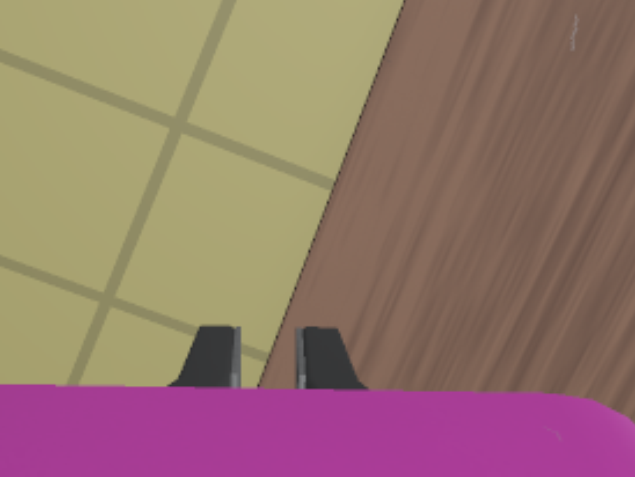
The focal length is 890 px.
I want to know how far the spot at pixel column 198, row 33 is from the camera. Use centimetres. about 17.6 centimetres
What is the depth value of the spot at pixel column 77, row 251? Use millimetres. about 196 millimetres
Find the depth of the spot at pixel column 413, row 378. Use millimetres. about 213 millimetres
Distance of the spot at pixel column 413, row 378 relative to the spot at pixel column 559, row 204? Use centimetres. about 5.2 centimetres
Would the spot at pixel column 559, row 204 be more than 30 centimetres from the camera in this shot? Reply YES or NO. NO
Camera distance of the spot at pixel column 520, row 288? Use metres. about 0.204 metres
